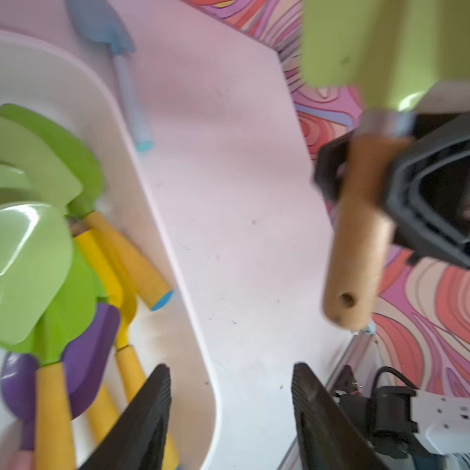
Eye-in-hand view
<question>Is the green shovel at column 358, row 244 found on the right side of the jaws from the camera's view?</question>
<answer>Yes.</answer>
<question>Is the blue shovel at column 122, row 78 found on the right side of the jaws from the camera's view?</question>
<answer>No.</answer>
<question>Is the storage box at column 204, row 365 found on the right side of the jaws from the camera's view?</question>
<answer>No.</answer>
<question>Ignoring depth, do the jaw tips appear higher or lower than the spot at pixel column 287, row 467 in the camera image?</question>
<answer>Higher.</answer>
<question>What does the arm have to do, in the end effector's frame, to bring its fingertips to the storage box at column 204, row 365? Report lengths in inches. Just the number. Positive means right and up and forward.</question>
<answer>[-0.9, -4.8, 3.9]</answer>
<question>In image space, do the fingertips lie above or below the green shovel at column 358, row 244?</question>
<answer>Below.</answer>
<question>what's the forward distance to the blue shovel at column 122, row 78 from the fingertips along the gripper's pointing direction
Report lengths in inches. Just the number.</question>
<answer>11.8</answer>
